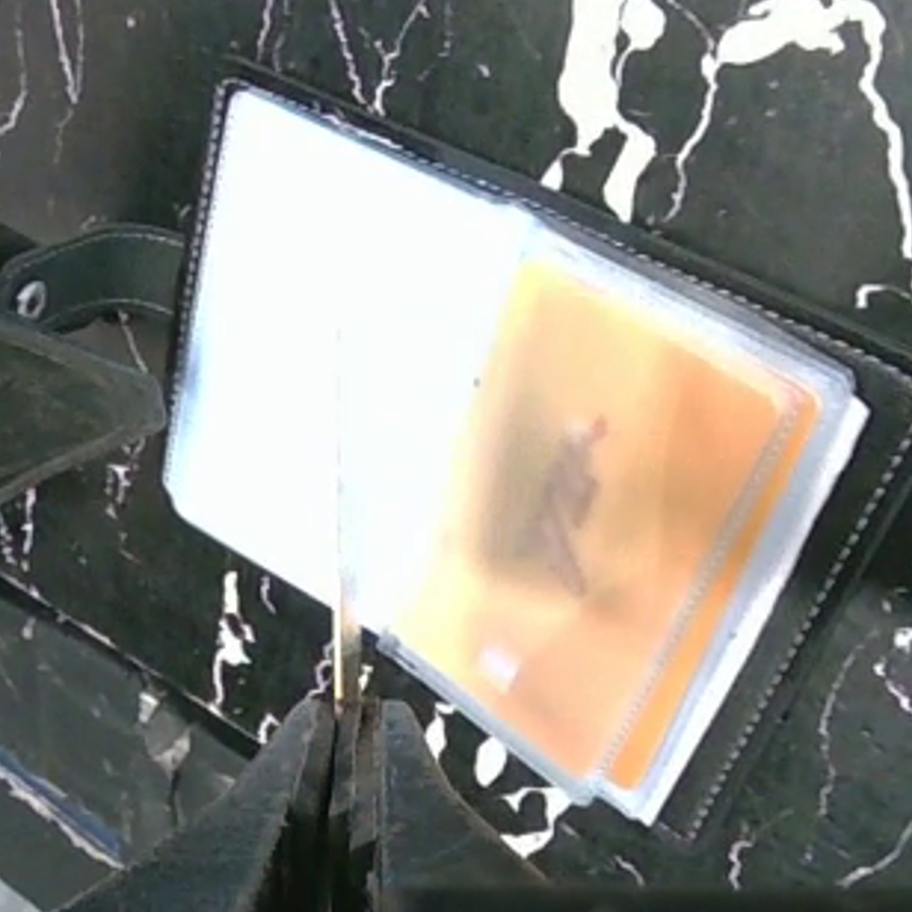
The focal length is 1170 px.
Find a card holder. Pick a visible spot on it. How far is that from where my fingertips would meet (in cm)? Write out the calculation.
Where the fingertips would meet: pixel (341, 720), depth ≈ 14.9 cm
Card holder: pixel (623, 466), depth ≈ 20.3 cm
Ahead = object depth - fingertip depth = 20.3 - 14.9 = 5.4 cm
Right of the fingertips ≈ 4.6 cm
Down from the fingertips ≈ -3.8 cm
Distance = √(ahead² + right² + down²) = √(5.4² + 4.6² + (-3.8)²) = 8.0 cm
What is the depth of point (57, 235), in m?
0.289
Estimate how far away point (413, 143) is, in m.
0.222
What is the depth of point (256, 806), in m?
0.103
